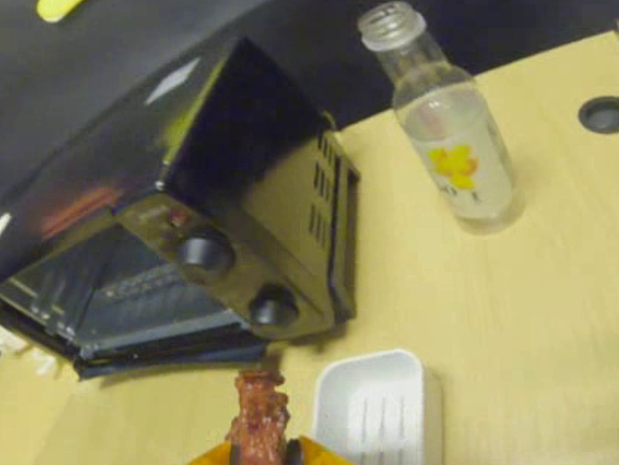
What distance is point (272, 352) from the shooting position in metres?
0.373

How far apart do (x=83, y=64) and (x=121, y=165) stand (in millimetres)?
447

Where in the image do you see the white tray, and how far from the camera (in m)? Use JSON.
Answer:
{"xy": [374, 412], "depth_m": 0.270}

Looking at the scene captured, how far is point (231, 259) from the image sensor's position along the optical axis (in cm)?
27.4

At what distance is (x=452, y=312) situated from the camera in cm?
30.7

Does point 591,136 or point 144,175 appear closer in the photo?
point 144,175

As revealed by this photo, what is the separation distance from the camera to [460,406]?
253 mm

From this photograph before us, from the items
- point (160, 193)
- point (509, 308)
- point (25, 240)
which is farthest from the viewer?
point (25, 240)

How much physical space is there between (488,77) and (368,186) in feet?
0.663

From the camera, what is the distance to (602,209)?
288mm

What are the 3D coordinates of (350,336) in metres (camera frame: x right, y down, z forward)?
(0.031, 0.086, 0.342)

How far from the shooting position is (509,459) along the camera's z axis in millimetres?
212

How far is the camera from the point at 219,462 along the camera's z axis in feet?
0.380

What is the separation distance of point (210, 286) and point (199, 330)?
110 millimetres

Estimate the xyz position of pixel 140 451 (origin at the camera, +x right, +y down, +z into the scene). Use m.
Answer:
(-0.150, 0.225, 0.369)

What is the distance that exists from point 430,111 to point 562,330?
0.556 feet

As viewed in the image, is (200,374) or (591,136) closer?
(591,136)

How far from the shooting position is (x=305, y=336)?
1.207 ft
